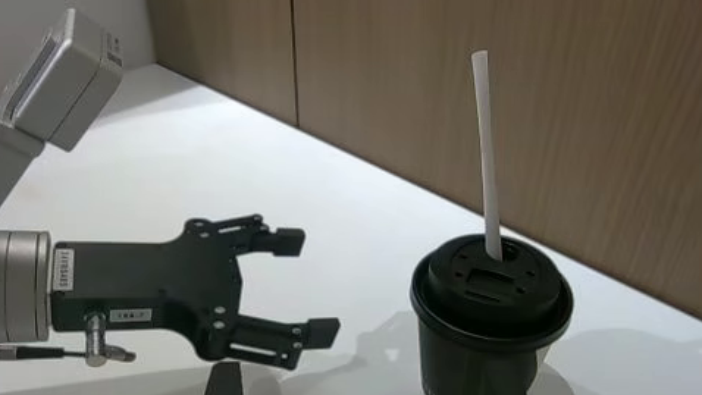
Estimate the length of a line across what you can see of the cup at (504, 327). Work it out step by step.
Physical size ≈ 8.4 cm
Endpoints: (419, 339), (569, 319)
Apparent size = √((569 - 419)² + (339 - 319)²) = 151 px
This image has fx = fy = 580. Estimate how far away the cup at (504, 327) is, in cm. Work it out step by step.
Depth = focal length × physical size / apparent size = 580 × 8.4 / 151 = 32.3 cm
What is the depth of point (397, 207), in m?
0.578
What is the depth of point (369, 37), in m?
0.578
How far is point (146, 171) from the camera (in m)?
0.657
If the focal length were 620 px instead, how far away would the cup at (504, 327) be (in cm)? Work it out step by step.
Depth = focal length × physical size / apparent size = 620 × 8.4 / 151 = 34.5 cm
